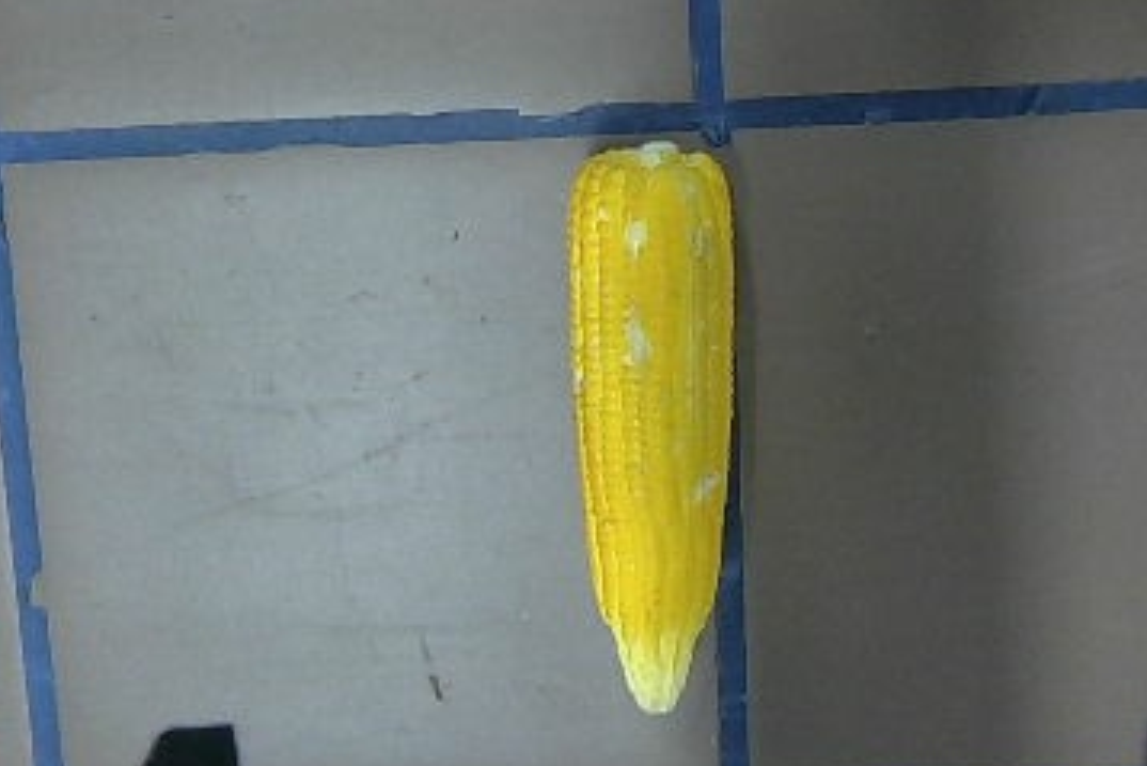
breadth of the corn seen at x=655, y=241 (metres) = 0.047
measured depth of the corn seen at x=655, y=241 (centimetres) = 43.1
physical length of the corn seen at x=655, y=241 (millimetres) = 179
